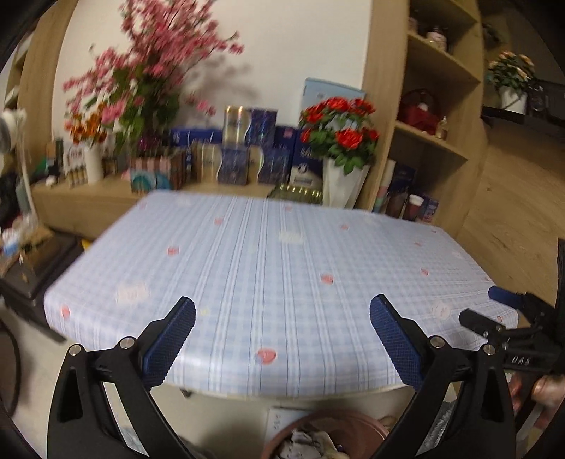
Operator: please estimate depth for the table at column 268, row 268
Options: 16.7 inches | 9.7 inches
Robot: 16.7 inches
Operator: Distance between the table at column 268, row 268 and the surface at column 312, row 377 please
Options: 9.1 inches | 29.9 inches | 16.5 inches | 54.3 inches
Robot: 9.1 inches
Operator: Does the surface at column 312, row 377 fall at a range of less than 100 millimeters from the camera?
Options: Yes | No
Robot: No
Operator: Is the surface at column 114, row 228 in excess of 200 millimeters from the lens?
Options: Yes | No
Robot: Yes
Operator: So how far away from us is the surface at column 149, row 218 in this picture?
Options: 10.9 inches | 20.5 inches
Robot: 20.5 inches
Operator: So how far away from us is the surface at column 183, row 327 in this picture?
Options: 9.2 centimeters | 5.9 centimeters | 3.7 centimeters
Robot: 9.2 centimeters
